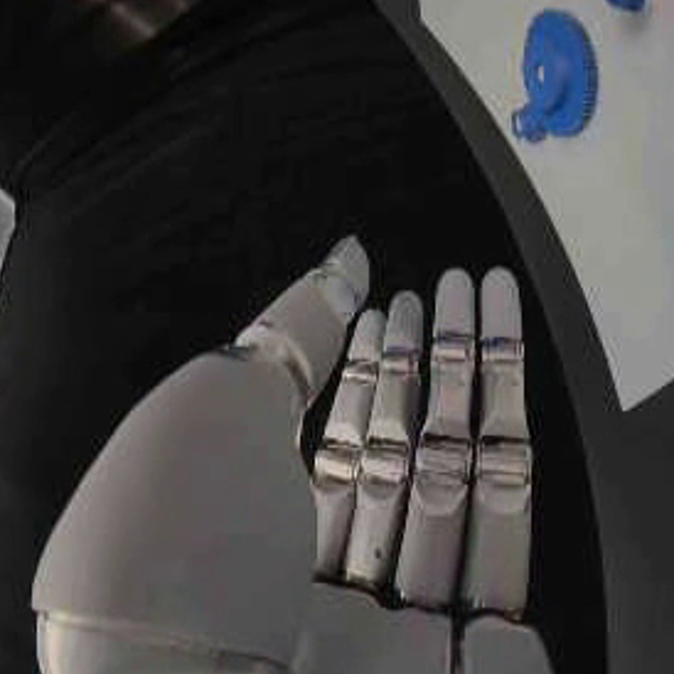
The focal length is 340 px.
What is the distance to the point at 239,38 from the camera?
972 millimetres

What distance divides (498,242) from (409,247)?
0.597 feet

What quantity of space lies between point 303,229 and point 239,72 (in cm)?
62.0

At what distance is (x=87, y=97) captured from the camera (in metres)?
0.95

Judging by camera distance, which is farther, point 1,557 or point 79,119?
point 79,119

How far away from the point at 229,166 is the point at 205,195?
0.10 m

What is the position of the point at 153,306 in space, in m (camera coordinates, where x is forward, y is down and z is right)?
(0.766, -0.074, -0.466)

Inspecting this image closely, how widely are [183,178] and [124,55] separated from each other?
0.53 m

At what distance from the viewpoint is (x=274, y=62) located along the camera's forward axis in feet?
3.16

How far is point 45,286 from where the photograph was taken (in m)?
0.90

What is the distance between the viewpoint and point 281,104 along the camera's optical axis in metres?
0.89

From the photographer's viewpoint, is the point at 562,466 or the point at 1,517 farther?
the point at 1,517

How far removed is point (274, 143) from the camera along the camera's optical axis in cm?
85.0

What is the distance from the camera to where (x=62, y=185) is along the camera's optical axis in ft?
3.45

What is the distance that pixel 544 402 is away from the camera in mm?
494

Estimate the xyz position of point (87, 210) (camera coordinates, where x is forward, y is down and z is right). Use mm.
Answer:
(953, -400, -877)

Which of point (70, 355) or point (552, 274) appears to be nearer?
point (552, 274)

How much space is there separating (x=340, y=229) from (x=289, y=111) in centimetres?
38.2

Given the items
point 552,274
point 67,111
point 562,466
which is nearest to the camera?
point 552,274

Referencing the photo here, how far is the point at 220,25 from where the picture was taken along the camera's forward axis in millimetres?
924

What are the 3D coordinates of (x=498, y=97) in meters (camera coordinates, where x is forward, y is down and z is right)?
(0.243, -0.159, 0.138)

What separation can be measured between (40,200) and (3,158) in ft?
0.95

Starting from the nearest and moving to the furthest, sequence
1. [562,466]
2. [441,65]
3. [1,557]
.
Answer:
[441,65], [562,466], [1,557]
